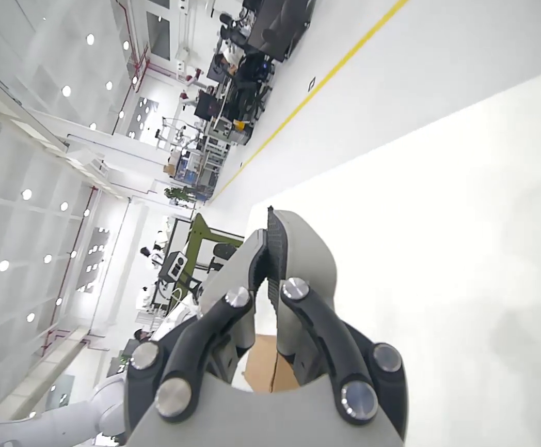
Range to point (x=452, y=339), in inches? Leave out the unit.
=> 7.7
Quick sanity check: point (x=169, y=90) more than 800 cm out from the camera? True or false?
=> false
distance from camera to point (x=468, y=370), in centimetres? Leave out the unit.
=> 17.6
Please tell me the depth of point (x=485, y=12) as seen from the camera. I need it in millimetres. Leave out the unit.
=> 862
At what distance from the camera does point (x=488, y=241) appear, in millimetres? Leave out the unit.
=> 187
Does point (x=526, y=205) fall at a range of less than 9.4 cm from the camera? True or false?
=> false
